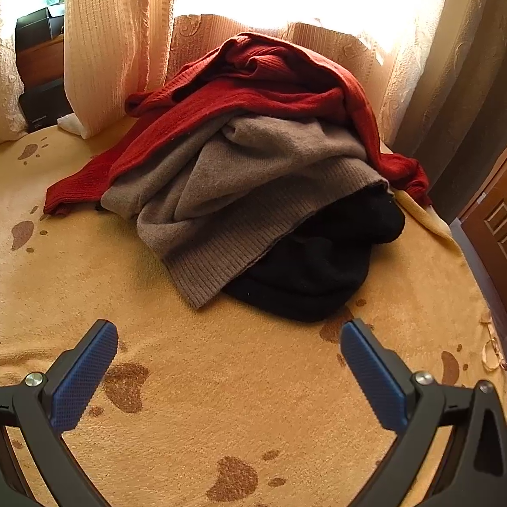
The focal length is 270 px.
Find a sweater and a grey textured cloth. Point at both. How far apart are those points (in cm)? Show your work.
Sweater: at (261, 75), depth ≈ 21.0 cm
Grey textured cloth: at (225, 190), depth ≈ 21.5 cm
Offset in the image plane ≈ 11.6 cm
Depth offset = 21.5 - 21.0 = 0.5 cm
Straight-line distance = √(offset in the image plane² + depth offset²) = √(11.6² + 0.5²) = 11.6 cm
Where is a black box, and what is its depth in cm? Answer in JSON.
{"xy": [44, 104], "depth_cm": 34.2}
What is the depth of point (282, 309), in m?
0.222
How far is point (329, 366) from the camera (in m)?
0.205
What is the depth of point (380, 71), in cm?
35.9
